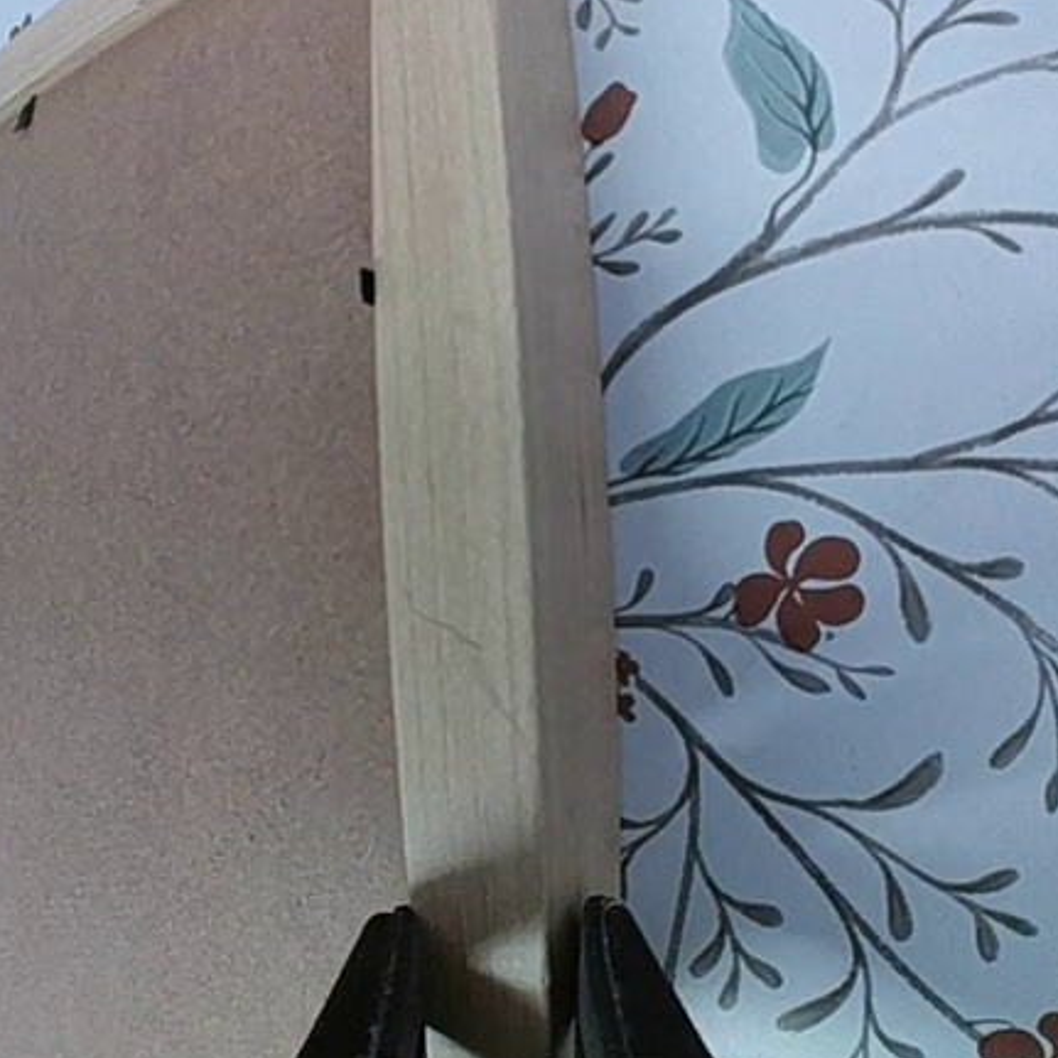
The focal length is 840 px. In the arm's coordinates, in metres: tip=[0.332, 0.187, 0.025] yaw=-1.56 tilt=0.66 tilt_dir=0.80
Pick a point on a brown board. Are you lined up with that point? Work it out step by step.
Brown board: pixel (74, 558)
Going straight down, the gripper lands at: (502, 947)
Offset right in the image ≈ -0.091 m
Offset up in the image ≈ 0.048 m
Image right, in the arm's axes = (cos(yaw), sin(yaw)) = (cos(-1.56), sin(-1.56)) = (0.011, -1.000)
Image up, in the arm's axes = (-sin(yaw), cos(yaw)) = (1.000, 0.011)
Move = offset right * image right + offset up * image up = -0.091 * (0.011, -1.000) + 0.048 * (1.000, 0.011) = (0.047, 0.092) m
New position = tip + move = (0.332, 0.187) + (0.047, 0.092) = (0.379, 0.279) m
Length of the move = sqrt(0.047^2 + 0.092^2) = 0.103 m
Lined up (within 0.02 m)? 0.103 >= 0.02, so no
